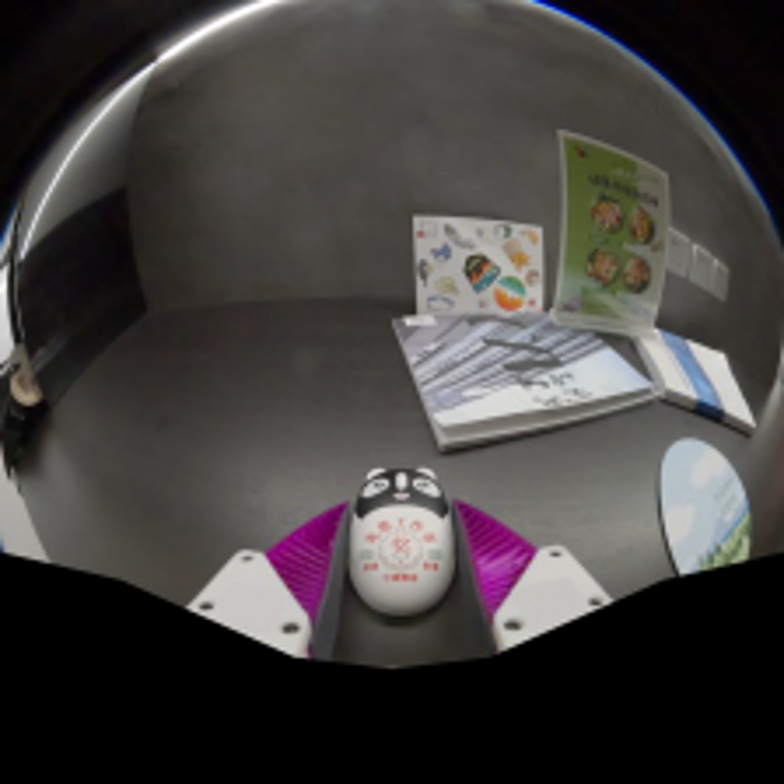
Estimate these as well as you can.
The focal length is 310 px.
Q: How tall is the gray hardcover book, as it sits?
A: I'd say 2.4 cm.
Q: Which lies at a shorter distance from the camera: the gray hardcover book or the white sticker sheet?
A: Should be the gray hardcover book.
